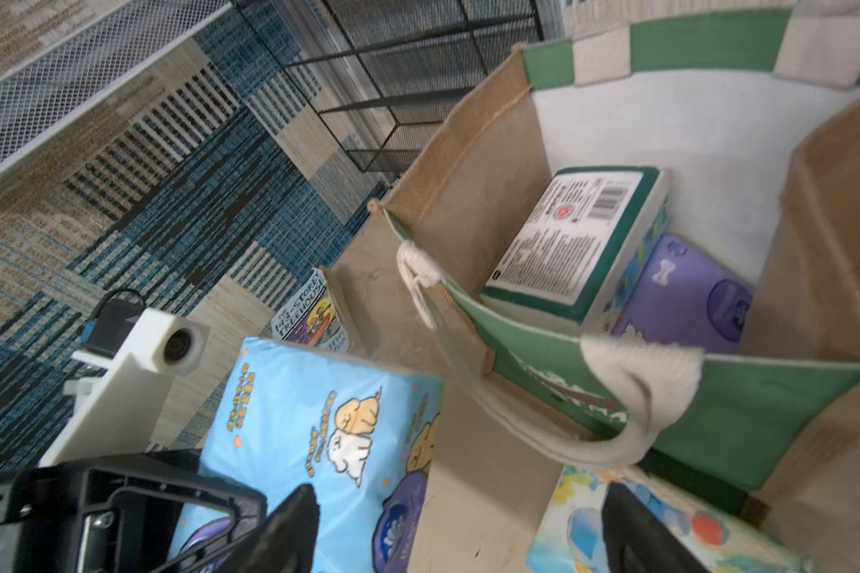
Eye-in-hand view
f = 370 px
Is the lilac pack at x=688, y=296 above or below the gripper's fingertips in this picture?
Above.
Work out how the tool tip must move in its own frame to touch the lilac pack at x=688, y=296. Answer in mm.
173mm right, 34mm down, 193mm forward.
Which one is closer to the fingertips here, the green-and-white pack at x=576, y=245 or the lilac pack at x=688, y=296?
The green-and-white pack.
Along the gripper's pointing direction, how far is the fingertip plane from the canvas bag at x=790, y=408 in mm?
~33mm.
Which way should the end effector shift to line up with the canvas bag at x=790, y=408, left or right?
Right.
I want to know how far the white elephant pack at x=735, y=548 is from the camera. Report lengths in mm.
~212mm.
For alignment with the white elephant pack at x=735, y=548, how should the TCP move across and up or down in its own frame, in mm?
159mm right, 126mm down.
